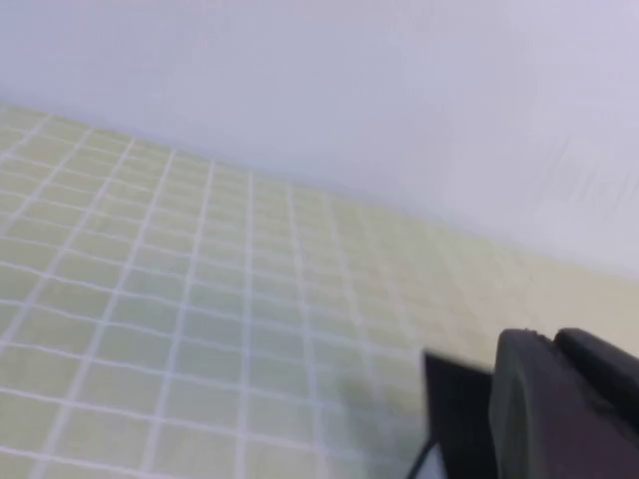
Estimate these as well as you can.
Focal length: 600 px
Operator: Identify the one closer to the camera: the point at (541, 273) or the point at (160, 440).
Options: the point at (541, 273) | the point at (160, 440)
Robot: the point at (160, 440)
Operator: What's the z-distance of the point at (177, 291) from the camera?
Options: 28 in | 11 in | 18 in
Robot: 18 in
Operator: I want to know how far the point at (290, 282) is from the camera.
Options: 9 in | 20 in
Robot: 20 in
